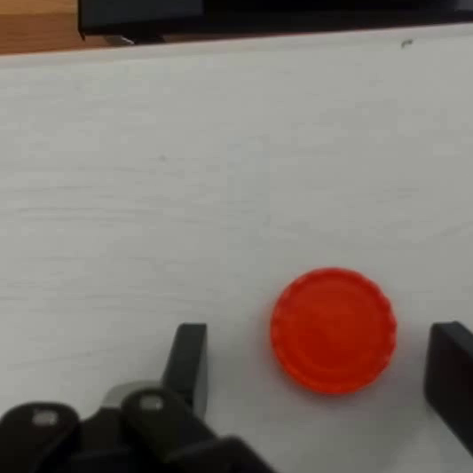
Prompt: Tell me if the orange-red game disc would slide into a 0.047 m opening without touching the sides. Yes or no?
Response: Yes

